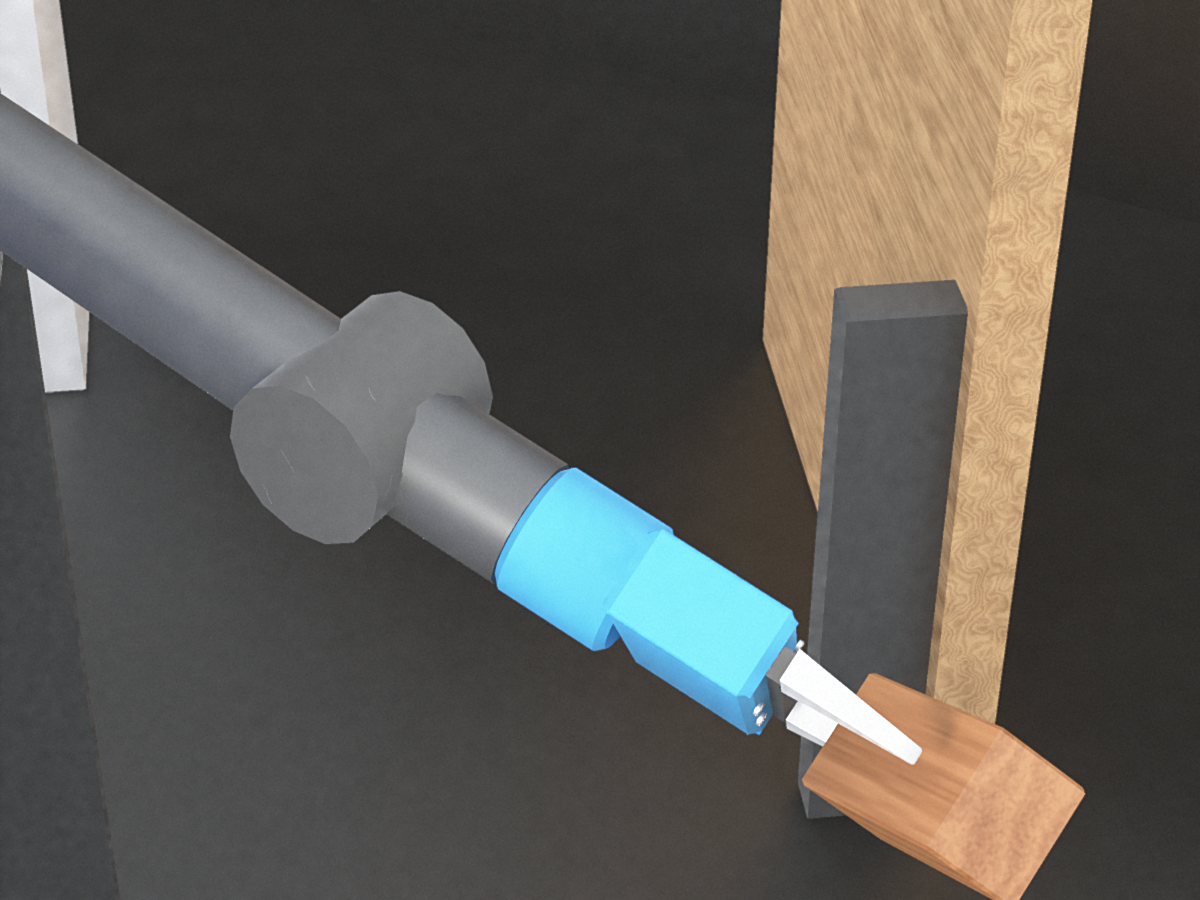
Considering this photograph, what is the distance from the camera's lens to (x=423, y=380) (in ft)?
2.88

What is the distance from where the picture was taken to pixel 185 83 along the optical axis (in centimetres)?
343.2

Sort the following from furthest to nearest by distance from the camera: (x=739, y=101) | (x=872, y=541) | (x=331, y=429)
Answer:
(x=739, y=101) > (x=872, y=541) > (x=331, y=429)

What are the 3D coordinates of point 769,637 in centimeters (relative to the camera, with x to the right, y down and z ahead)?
(5.2, 5.8, 80.3)

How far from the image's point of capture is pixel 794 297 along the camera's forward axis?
9.013 feet

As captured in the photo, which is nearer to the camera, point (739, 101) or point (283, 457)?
point (283, 457)

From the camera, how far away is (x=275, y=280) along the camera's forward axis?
904 mm

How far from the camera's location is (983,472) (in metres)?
2.10

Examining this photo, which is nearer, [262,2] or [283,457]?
[283,457]

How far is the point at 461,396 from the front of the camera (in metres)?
0.89

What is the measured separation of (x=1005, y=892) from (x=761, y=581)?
1.80 meters

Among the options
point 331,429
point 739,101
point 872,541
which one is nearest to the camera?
point 331,429

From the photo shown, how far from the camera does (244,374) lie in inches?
34.83

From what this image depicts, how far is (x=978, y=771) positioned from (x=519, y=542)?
0.17 metres

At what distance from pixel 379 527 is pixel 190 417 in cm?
29.0

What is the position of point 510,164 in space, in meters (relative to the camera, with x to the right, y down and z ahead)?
(-0.113, -0.360, 3.271)

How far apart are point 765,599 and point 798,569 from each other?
1836 millimetres

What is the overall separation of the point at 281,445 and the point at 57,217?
0.12 meters

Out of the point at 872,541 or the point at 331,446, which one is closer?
the point at 331,446

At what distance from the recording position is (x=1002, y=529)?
7.006 ft

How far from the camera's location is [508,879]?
7.505 ft

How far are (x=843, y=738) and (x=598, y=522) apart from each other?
0.11 meters

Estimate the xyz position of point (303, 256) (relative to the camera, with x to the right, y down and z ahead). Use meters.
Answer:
(-0.353, -0.231, 3.096)
